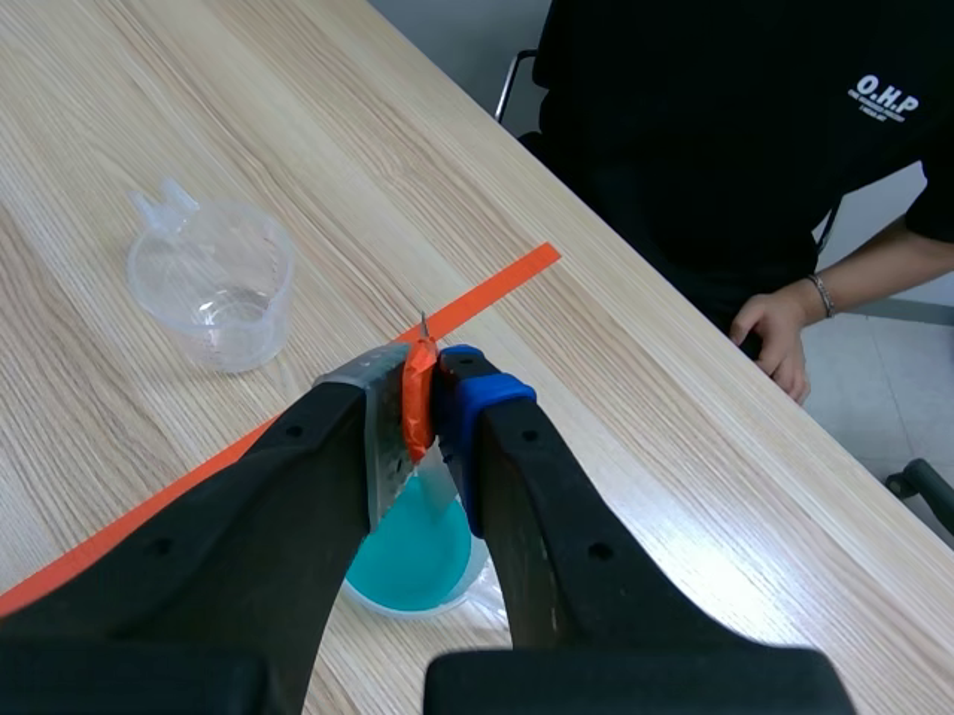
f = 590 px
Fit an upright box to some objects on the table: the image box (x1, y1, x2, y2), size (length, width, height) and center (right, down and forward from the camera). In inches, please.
- clear plastic measuring cup: [127, 179, 294, 372]; [3.8, 3.6, 3.4]; [-6.6, -1.8, 15.5] in

